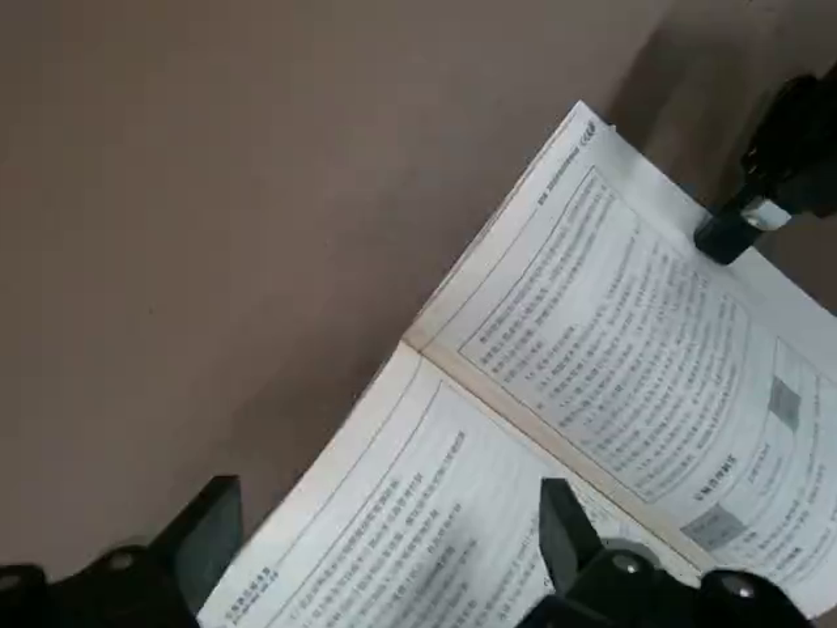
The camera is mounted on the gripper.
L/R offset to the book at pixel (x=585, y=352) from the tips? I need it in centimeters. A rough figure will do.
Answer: right 8 centimeters
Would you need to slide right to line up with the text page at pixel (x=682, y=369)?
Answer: yes
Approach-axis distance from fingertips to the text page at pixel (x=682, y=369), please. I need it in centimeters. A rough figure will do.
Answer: 8 centimeters
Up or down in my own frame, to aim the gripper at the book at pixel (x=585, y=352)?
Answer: up
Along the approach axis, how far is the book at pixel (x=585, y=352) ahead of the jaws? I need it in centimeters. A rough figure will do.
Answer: 7 centimeters
